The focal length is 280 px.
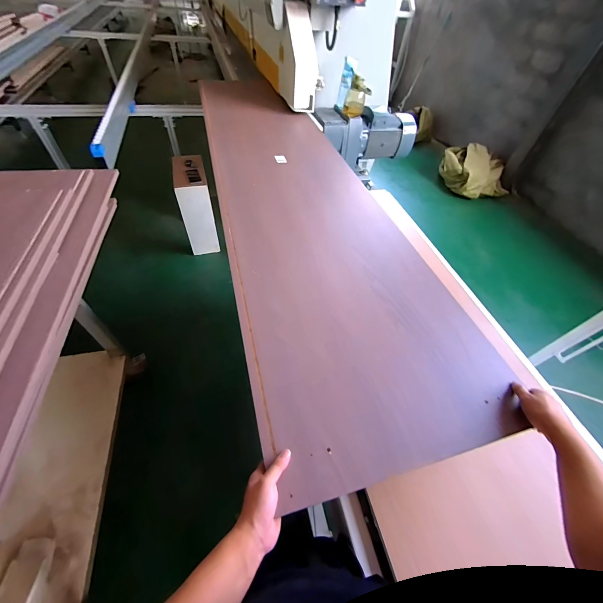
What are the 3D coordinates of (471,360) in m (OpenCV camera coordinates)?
(0.376, 0.129, 0.616)

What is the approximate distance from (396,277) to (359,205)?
0.35 metres

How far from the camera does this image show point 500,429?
21.12 inches

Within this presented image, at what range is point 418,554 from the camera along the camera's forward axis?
52.9 centimetres

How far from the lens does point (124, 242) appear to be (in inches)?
78.77

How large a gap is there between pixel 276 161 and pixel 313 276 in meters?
0.68

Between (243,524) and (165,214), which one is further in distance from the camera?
(165,214)

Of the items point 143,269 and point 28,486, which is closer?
point 28,486

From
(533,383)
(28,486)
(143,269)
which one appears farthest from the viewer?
(143,269)

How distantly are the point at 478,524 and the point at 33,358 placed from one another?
97.6 centimetres

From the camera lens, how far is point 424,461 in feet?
1.62

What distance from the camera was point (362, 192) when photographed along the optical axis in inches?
41.75

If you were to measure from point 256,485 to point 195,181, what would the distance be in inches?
70.35

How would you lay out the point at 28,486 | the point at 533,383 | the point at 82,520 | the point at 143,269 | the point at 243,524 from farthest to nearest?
the point at 143,269
the point at 28,486
the point at 82,520
the point at 533,383
the point at 243,524

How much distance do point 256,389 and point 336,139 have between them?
60.60 inches

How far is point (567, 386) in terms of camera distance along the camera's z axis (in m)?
1.54

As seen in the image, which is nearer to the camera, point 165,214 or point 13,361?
point 13,361

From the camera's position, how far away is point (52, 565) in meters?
0.93

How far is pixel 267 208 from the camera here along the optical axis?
3.074 ft

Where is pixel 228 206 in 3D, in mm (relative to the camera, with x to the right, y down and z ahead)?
(-246, -320, 942)

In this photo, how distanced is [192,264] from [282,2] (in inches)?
61.37

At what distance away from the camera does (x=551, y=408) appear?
50.0cm

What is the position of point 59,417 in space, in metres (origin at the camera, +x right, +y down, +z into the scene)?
(-1.089, 0.523, 1.253)
